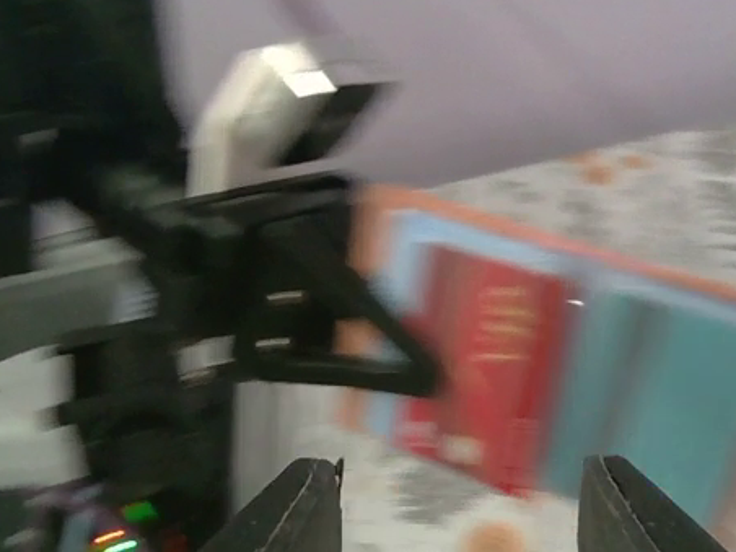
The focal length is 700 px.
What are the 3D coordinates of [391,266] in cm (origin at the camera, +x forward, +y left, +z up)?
(25.5, -0.9, 0.4)

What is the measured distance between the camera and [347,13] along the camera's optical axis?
0.576 metres

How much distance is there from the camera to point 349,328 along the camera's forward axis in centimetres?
28.3

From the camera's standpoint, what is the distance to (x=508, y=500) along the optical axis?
44.8 centimetres

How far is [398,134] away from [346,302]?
1.453ft

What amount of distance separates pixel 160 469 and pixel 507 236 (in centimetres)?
28.0

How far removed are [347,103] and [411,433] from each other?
0.125 m

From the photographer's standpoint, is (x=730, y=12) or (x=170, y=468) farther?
(x=730, y=12)

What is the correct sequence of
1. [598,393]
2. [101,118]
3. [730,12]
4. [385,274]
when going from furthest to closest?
1. [730,12]
2. [101,118]
3. [385,274]
4. [598,393]

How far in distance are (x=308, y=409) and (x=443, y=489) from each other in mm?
125

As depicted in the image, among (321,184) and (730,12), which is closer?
(321,184)

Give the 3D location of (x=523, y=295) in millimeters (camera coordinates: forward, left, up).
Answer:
(224, -51, -6)

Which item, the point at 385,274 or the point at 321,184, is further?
the point at 321,184

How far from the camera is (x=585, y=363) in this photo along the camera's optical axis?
0.221 metres

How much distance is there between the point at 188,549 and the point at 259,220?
0.302 metres

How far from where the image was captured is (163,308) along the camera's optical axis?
10.43 inches

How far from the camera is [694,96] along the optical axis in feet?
2.125

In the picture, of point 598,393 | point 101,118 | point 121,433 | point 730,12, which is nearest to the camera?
point 598,393

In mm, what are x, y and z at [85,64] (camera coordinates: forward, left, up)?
(272, 105, 80)

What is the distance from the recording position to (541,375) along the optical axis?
229 mm

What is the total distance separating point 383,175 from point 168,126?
41.7cm

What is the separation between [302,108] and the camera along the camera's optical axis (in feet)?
0.785

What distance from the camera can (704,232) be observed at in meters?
0.545
